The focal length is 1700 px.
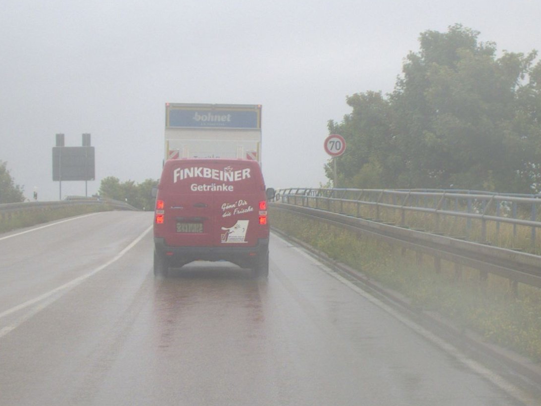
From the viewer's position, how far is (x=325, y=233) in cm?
3962

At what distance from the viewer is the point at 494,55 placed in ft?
209

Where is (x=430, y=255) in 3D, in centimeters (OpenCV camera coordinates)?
(262, 86, 2773)

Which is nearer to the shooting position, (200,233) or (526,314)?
(526,314)

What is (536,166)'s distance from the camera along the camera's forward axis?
54.1 meters

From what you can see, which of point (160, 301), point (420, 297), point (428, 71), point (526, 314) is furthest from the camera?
point (428, 71)

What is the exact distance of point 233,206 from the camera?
2608 centimetres

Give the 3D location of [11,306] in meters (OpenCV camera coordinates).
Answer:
(-3.15, 1.25, 20.56)

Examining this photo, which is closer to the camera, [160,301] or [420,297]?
[420,297]

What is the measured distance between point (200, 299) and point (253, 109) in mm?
18353

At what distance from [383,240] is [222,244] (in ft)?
27.3

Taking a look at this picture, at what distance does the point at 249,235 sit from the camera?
2609 cm

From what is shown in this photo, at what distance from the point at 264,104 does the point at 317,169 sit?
7.18 ft

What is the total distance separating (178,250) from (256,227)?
1237 millimetres

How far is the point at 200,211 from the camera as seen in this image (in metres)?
26.1

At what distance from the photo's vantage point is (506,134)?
52656mm

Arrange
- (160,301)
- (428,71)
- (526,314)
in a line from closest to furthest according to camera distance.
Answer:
1. (526,314)
2. (160,301)
3. (428,71)

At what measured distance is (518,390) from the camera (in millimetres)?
12717

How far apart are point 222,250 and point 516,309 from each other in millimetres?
9194

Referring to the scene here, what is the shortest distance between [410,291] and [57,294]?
4.77 metres

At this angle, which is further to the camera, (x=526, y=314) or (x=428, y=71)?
(x=428, y=71)

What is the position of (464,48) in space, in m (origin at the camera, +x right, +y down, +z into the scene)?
(7.24, -5.73, 63.56)

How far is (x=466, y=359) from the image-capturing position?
15.4m
